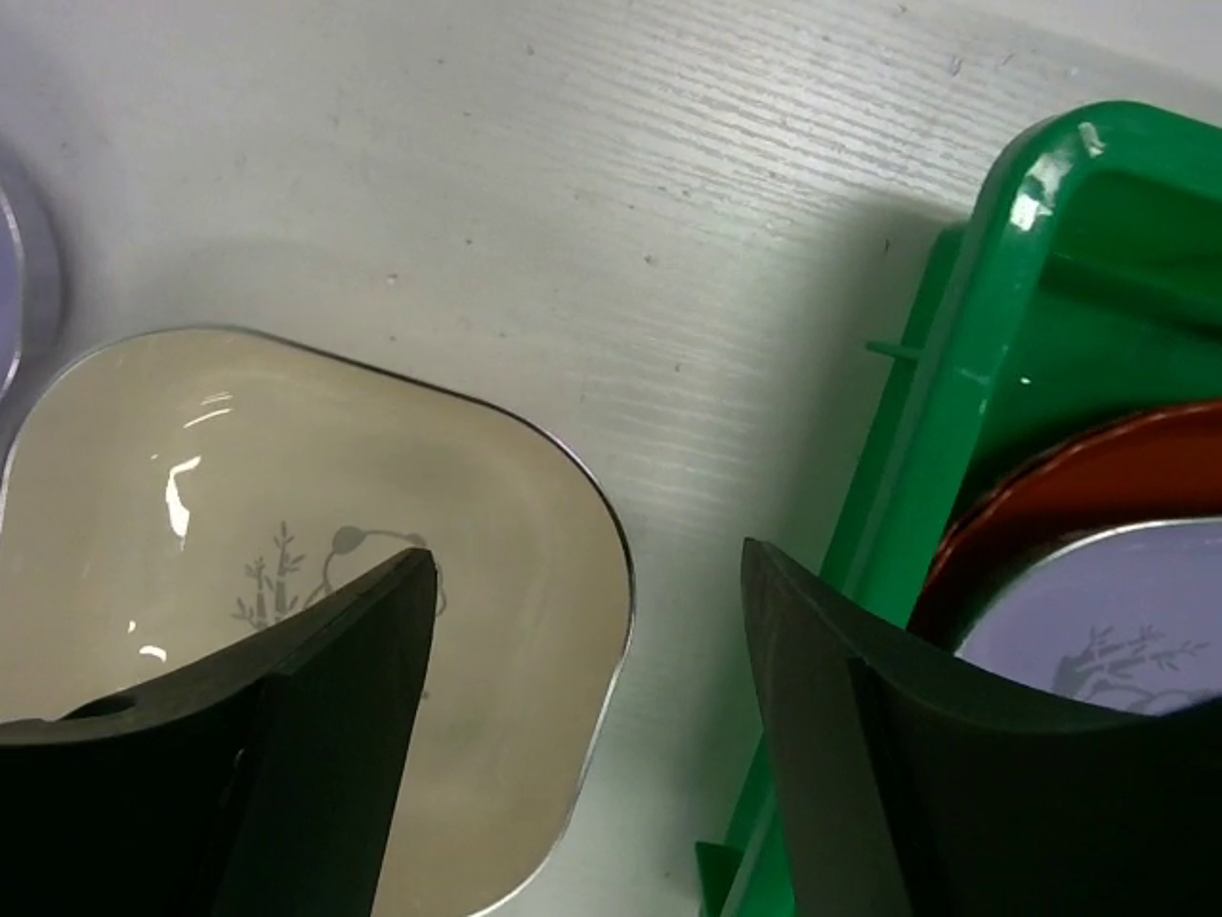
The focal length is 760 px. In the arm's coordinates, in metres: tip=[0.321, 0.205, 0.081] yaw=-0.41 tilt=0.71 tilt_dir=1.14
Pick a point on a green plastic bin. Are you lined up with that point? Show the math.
Green plastic bin: pixel (1066, 310)
Where the gripper would land, going straight down: (592, 503)
Gap right in the image ≈ 0.123 m
Gap up in the image ≈ 0.048 m
Image right, in the arm's axes = (cos(yaw), sin(yaw)) = (cos(-0.41), sin(-0.41)) = (0.917, -0.399)
Image up, in the arm's axes = (-sin(yaw), cos(yaw)) = (0.399, 0.917)
Move = gap right × image right + gap up × image up = 0.123 × (0.917, -0.399) + 0.048 × (0.399, 0.917) = (0.132, -0.005) m
Goal = tip + move = (0.321, 0.205) + (0.132, -0.005) = (0.453, 0.200) m
Distance to move = √(0.132² + (-0.005)²) = 0.132 m
Lined up (within 0.02 m)? 0.132 ≥ 0.02, so no
